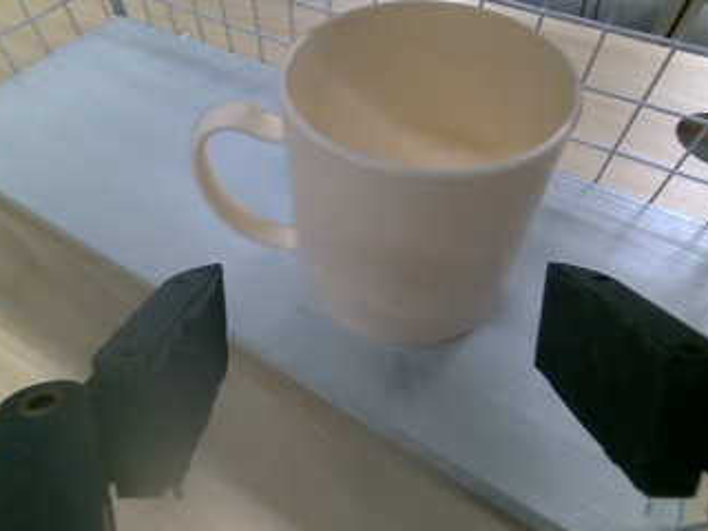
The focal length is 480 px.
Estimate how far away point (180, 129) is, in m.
0.26
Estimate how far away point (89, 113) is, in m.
0.27
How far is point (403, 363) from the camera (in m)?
0.18
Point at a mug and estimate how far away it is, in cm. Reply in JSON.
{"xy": [430, 94], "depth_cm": 17.2}
